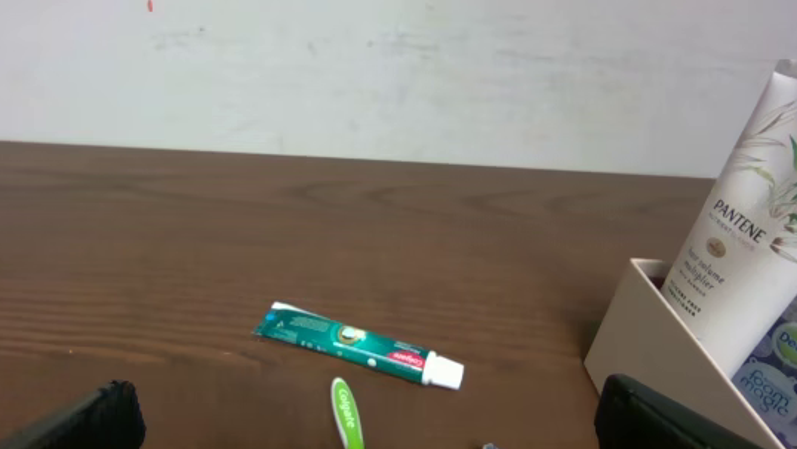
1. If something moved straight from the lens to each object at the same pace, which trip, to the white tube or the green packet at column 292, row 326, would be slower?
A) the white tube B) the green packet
B
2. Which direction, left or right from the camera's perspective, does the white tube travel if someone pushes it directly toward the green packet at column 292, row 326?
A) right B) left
B
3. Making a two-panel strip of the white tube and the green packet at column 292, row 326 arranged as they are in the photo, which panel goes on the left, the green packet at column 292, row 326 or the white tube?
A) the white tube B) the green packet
B
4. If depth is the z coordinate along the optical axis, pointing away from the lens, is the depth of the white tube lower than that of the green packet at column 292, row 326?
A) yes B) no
A
